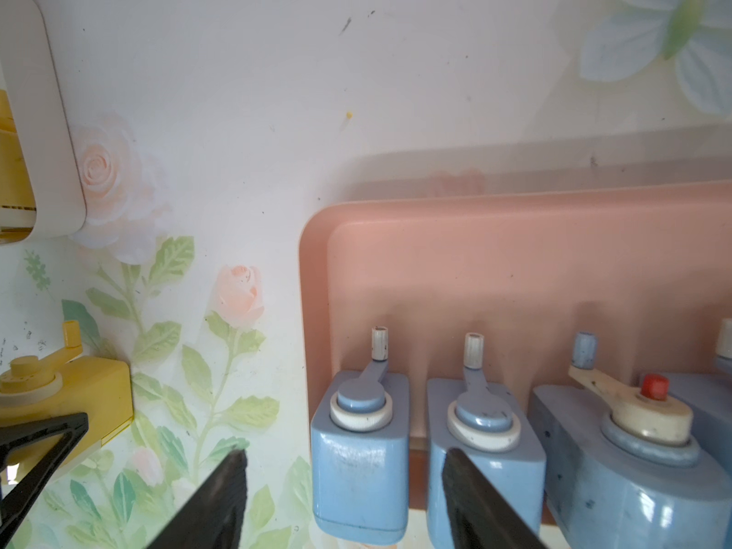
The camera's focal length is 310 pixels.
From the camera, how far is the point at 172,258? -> About 24.2 centimetres.
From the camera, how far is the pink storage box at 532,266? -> About 20.8 centimetres.
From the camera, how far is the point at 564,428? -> About 17.0 centimetres.
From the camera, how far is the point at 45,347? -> About 27.0 centimetres.
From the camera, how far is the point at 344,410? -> About 16.4 centimetres.
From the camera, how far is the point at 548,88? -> About 19.7 centimetres.
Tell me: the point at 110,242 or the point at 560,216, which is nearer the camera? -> The point at 560,216.
